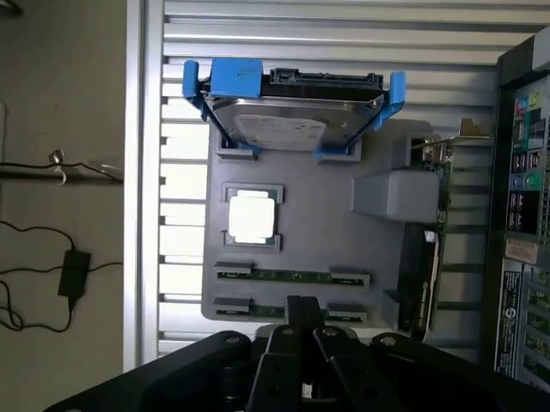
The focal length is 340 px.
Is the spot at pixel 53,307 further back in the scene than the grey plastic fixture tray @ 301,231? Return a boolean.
True
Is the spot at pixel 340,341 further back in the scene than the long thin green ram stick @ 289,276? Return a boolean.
False
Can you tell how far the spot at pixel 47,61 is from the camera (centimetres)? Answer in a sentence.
The distance from the camera to the spot at pixel 47,61 is 117.8 cm.
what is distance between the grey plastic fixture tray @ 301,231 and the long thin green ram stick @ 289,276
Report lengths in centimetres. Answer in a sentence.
Measured in 3D, the distance from the grey plastic fixture tray @ 301,231 to the long thin green ram stick @ 289,276 is 4.6 cm.
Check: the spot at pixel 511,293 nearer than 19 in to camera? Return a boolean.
True
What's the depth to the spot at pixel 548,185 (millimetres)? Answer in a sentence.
The z-distance from the camera to the spot at pixel 548,185 is 268 mm.
